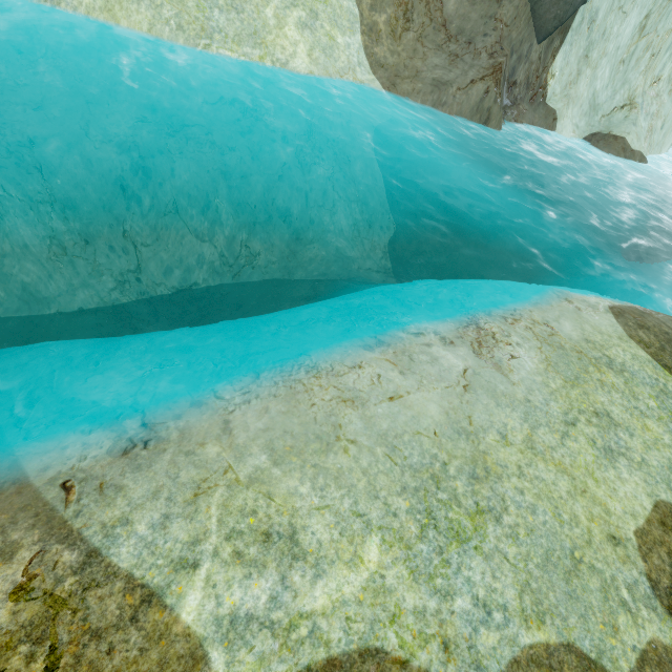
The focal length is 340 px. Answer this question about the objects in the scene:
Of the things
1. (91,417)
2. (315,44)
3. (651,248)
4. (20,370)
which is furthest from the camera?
(651,248)

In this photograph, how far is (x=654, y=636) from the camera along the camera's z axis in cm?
400

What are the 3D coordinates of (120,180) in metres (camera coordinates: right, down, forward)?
(-7.37, -5.32, 11.47)

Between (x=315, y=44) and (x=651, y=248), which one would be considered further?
(x=651, y=248)

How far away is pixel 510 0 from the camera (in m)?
15.4

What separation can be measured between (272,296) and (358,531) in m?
10.5

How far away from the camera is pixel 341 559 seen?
11.8 feet

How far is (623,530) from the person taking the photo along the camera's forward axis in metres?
4.74

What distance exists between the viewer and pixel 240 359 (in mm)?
5512

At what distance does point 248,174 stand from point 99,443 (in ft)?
37.7

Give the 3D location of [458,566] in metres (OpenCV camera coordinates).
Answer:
(1.41, 2.66, 3.88)

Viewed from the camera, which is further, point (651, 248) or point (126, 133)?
point (651, 248)

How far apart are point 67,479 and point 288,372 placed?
287 centimetres

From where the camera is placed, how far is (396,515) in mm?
4031

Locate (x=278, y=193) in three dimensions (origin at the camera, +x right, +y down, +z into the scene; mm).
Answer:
(-2257, -5611, 13250)

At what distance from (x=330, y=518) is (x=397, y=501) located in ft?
2.91

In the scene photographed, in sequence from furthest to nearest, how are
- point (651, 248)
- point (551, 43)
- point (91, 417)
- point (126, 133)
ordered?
point (651, 248), point (551, 43), point (126, 133), point (91, 417)

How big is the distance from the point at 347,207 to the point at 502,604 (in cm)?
1374

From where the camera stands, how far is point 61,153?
419 inches

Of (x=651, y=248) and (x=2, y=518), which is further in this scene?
(x=651, y=248)

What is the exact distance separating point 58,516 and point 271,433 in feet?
7.27

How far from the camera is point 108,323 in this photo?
11.5 m

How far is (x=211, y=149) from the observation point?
40.4ft
